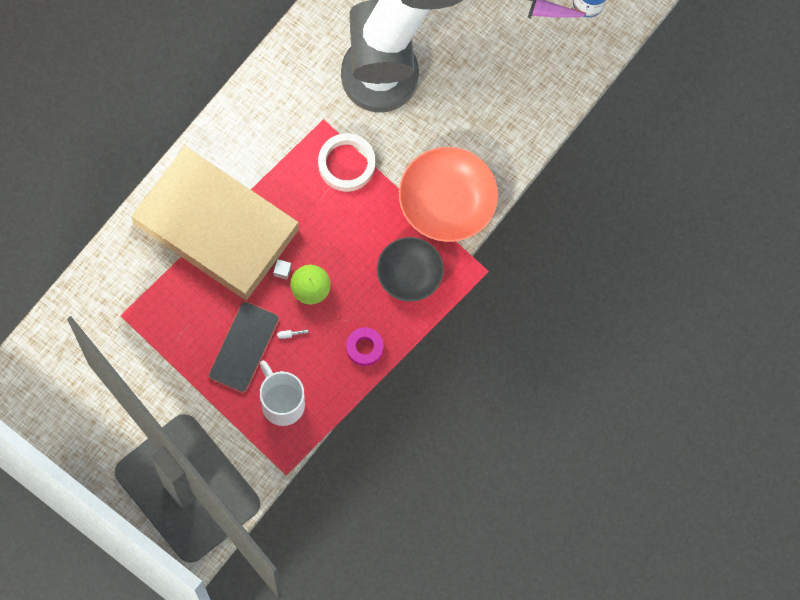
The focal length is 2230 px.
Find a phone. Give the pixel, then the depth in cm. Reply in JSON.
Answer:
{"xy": [243, 347], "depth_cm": 388.4}

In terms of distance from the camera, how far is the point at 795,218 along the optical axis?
4.66m

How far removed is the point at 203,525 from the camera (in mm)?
3801

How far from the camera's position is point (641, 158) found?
4.68 meters

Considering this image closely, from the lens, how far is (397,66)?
3.82 m

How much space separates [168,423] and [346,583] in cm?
75.0

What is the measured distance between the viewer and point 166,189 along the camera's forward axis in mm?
3912

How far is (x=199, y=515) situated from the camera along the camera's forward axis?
3.81 meters

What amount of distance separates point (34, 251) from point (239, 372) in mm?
895

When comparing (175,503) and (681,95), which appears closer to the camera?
(175,503)

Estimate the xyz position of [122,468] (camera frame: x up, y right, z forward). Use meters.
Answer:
(-0.289, -0.476, 3.822)

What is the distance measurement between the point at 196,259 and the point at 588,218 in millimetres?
1076

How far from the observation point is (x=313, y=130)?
3999 millimetres

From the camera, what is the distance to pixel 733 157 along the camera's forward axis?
4692mm

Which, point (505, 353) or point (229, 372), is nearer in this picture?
point (229, 372)

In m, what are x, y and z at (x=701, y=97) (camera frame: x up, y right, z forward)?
(0.430, 0.640, 4.724)

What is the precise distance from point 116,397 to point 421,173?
68.4 centimetres
